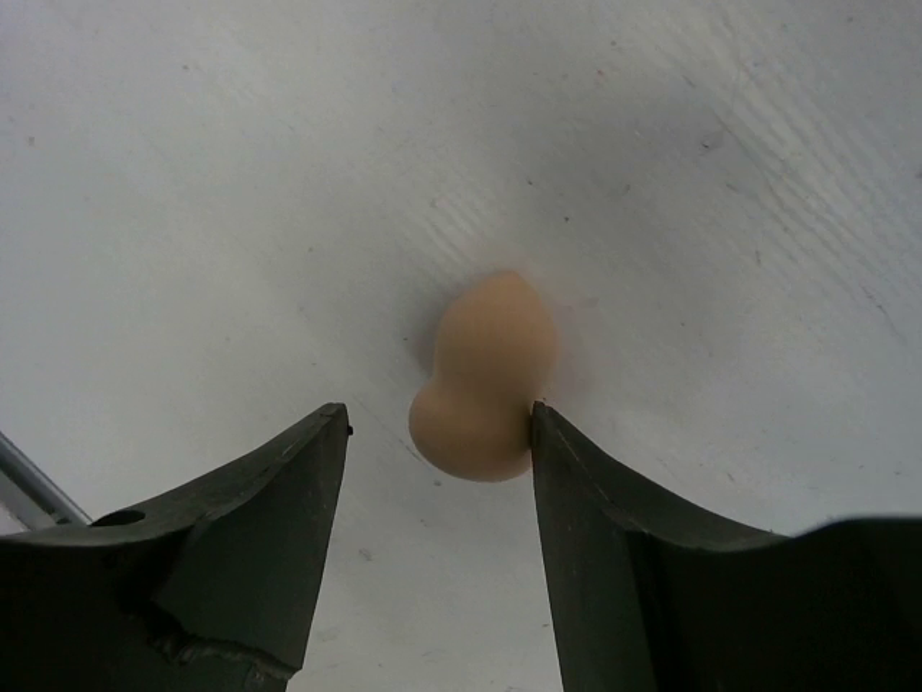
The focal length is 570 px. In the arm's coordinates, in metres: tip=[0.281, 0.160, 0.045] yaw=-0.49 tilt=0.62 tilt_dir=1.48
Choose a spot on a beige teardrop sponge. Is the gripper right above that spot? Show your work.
Beige teardrop sponge: pixel (483, 379)
Going straight down, the gripper lands at: (443, 409)
Error right in the image ~ 0.010 m
Error up in the image ~ 0.009 m
Image right, in the arm's axes = (cos(yaw), sin(yaw)) = (cos(-0.49), sin(-0.49)) = (0.882, -0.471)
Image up, in the arm's axes = (-sin(yaw), cos(yaw)) = (0.471, 0.882)
Move = error right * image right + error up * image up = 0.010 * (0.882, -0.471) + 0.009 * (0.471, 0.882) = (0.013, 0.003) m
New position = tip + move = (0.281, 0.160) + (0.013, 0.003) = (0.294, 0.163) m
Length of the move = sqrt(0.013**2 + 0.003**2) = 0.013 m
Lined up (within 0.02 m)? 0.013 < 0.02, so yes
